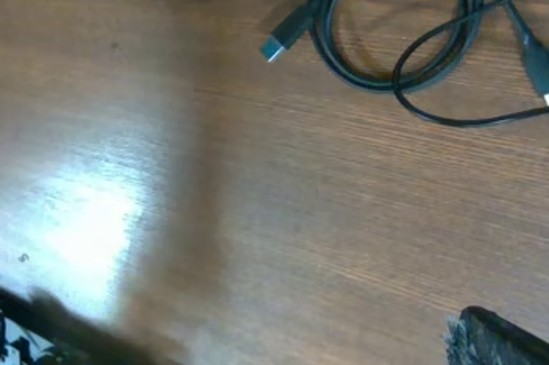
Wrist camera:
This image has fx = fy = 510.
1. What's the left-right separation from the fingertips to the coil at 404,11? Report lengths in centimetres. Digits only. Count right as positive.
+10.6
2. The coil at 404,11: how far above or below the gripper axis, as the wrist camera sees it? Report lengths in centimetres. Digits only. Positive means up.
+2.1
3. What distance along the pointing axis separates the jaws from the coil at 404,11? Report lengths in centimetres. Digits only.
21.8
